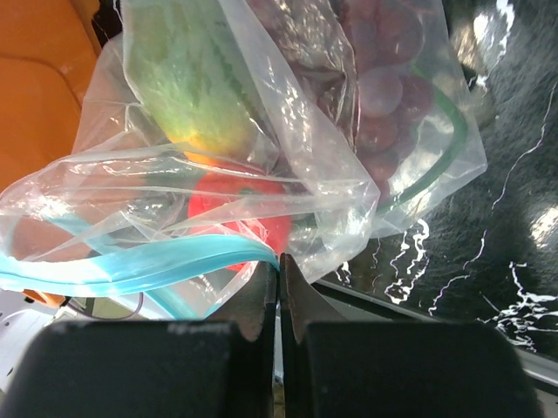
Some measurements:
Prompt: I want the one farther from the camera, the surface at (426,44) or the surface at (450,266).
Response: The surface at (450,266) is the farther one.

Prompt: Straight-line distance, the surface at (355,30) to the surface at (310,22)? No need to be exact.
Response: About 1 inch apart.

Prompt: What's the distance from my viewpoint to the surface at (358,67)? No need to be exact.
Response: That's 8 inches.

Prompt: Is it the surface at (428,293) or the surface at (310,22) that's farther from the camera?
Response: The surface at (428,293) is deeper.

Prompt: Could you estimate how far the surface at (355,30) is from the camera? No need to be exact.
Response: Roughly 7 inches.

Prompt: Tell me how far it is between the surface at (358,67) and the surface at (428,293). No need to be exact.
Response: I get 9 inches.

